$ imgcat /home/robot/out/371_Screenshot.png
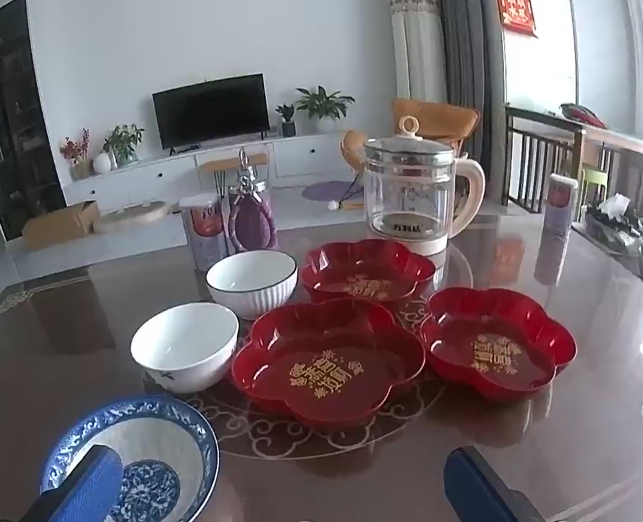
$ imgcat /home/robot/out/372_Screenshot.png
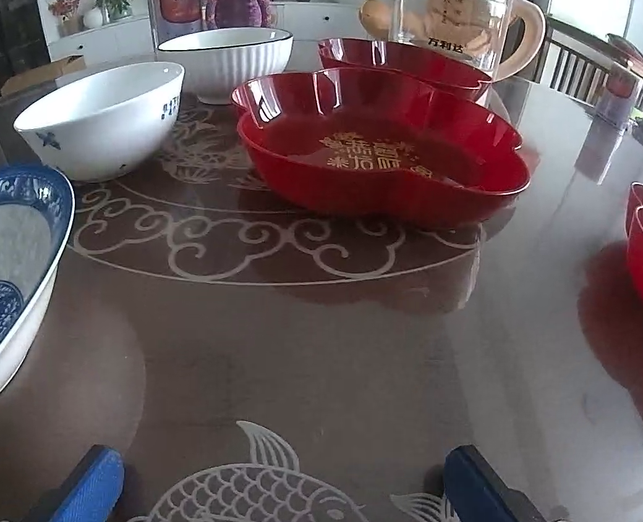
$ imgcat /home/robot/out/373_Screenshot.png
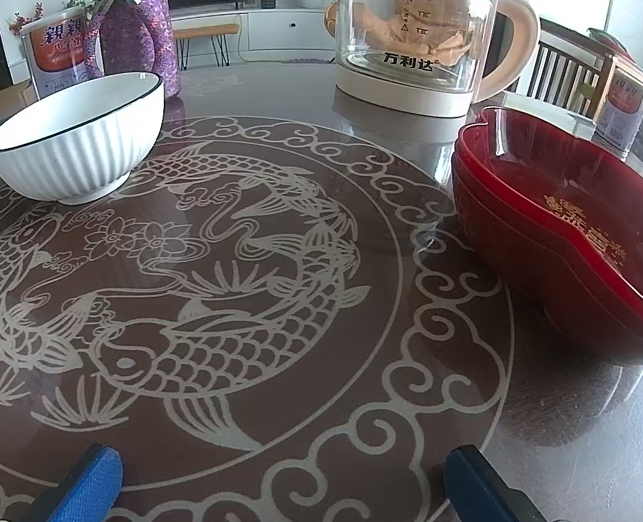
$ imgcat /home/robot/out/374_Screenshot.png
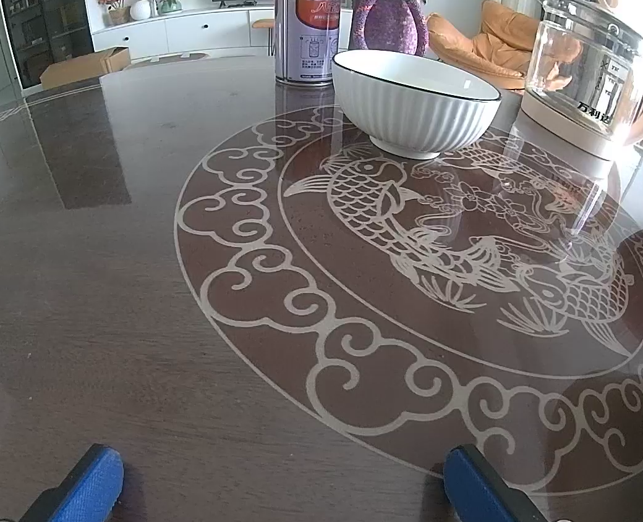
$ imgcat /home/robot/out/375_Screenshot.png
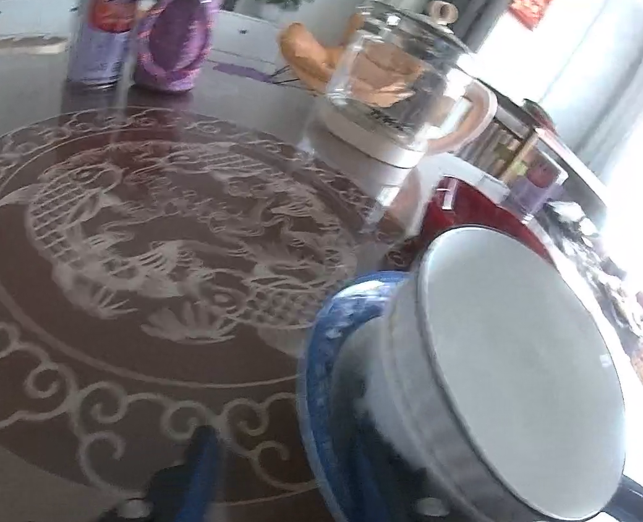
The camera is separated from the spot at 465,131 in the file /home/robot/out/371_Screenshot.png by 214 cm.
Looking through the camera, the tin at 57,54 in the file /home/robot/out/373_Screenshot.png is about 25 cm away.
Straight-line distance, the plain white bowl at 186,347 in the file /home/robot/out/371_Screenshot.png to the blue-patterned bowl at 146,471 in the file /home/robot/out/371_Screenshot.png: 15 cm.
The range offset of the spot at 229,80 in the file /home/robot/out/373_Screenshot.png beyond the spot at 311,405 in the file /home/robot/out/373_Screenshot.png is 27 cm.
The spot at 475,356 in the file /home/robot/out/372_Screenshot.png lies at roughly 14 cm from the camera.
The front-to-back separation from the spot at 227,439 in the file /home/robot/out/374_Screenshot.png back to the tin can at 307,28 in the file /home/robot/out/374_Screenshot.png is 21 cm.
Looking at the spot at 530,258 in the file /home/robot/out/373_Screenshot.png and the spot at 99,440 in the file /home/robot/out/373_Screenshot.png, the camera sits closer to the spot at 99,440 in the file /home/robot/out/373_Screenshot.png.
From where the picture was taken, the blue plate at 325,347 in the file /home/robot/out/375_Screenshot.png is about 13 cm away.
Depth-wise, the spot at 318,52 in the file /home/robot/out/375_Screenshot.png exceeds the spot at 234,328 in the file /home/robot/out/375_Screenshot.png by 163 cm.
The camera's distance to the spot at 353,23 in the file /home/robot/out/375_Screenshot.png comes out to 207 cm.
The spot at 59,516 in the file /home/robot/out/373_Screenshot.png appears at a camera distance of 6 cm.
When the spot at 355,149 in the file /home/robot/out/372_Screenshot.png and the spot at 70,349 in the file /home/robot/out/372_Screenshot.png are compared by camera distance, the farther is the spot at 355,149 in the file /home/robot/out/372_Screenshot.png.
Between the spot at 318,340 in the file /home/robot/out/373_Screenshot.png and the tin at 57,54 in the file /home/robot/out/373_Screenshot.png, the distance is 34 cm.
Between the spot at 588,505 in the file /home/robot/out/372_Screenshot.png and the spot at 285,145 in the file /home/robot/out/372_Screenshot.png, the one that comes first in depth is the spot at 588,505 in the file /home/robot/out/372_Screenshot.png.
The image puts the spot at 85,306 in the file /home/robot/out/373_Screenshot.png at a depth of 14 cm.
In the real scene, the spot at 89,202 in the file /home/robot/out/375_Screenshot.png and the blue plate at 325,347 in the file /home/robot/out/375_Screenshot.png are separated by 17 cm, point to point.
